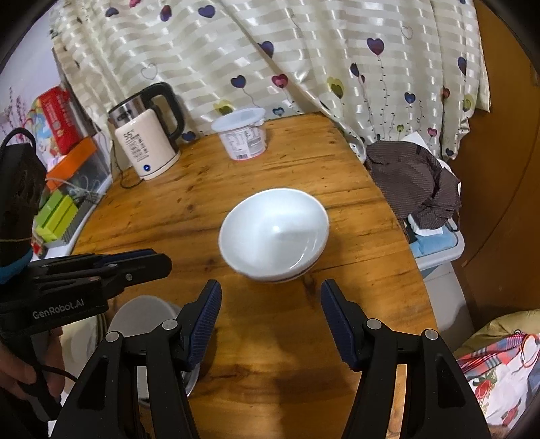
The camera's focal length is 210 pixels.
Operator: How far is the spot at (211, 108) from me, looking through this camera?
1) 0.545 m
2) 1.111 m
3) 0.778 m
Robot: 1) 0.545 m
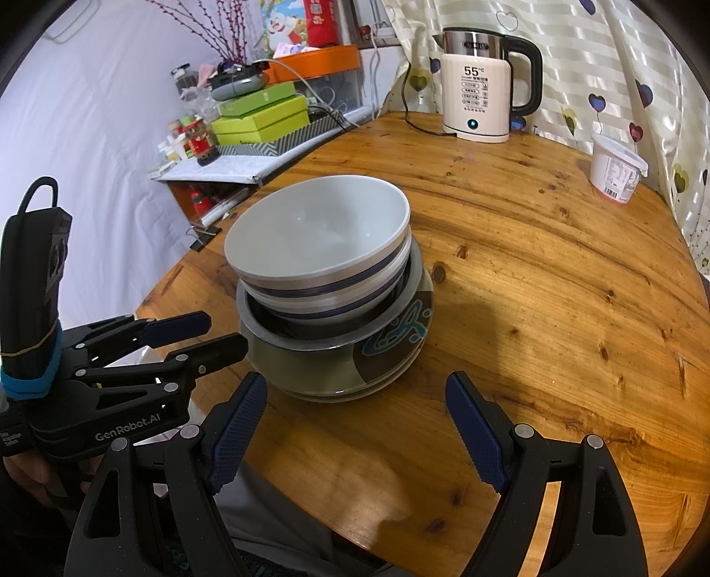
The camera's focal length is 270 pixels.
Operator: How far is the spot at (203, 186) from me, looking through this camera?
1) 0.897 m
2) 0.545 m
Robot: 1) 0.897 m
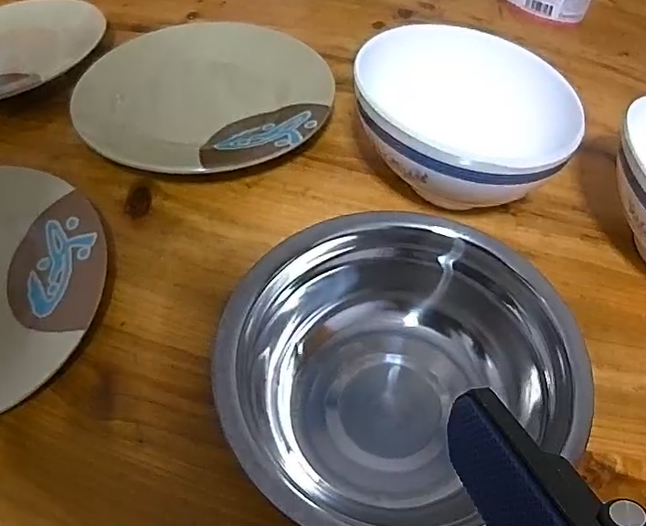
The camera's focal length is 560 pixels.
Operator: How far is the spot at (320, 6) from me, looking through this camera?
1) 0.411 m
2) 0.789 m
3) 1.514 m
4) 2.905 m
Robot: 1) 0.411 m
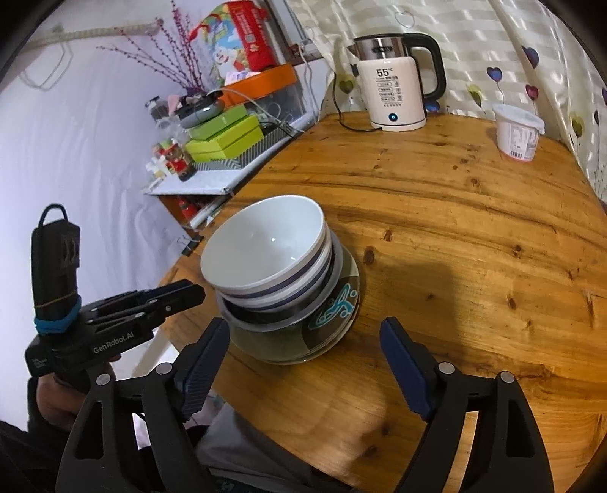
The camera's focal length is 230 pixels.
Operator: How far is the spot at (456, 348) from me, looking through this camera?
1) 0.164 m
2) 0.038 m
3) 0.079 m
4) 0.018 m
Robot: 1) 0.164 m
